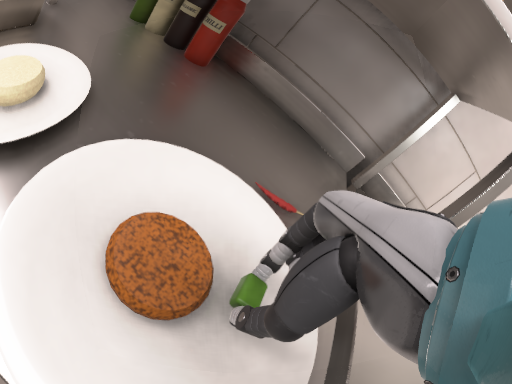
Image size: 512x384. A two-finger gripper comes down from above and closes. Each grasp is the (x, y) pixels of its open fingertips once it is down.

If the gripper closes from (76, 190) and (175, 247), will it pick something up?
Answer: No

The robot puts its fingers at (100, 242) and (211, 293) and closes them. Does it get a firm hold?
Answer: Yes

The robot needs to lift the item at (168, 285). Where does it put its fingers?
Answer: [[112, 224], [204, 307]]

